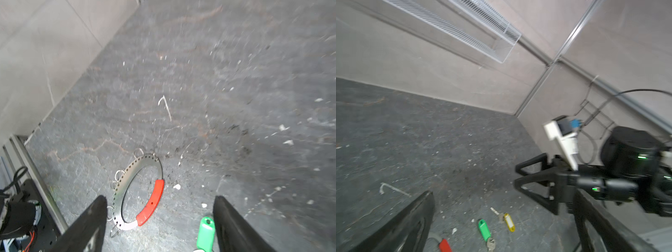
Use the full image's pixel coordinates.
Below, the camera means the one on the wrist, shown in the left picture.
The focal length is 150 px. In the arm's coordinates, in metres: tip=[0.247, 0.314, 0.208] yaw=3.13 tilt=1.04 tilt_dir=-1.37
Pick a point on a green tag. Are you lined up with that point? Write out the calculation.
Green tag: pixel (206, 232)
Where the gripper would land if it went straight down: (199, 208)
Gap right in the image ≈ 0.008 m
Gap up in the image ≈ -0.030 m
Image right, in the arm's axes = (cos(yaw), sin(yaw)) = (cos(3.13), sin(3.13)) = (-1.000, 0.012)
Image up, in the arm's axes = (-sin(yaw), cos(yaw)) = (-0.012, -1.000)
Move = gap right × image right + gap up × image up = 0.008 × (-1.000, 0.012) + (-0.030) × (-0.012, -1.000) = (-0.008, 0.030) m
New position = tip + move = (0.247, 0.314) + (-0.008, 0.030) = (0.239, 0.344) m
Distance to move = √((-0.008)² + 0.030²) = 0.031 m
Lined up (within 0.02 m)? 0.031 ≥ 0.02, so no
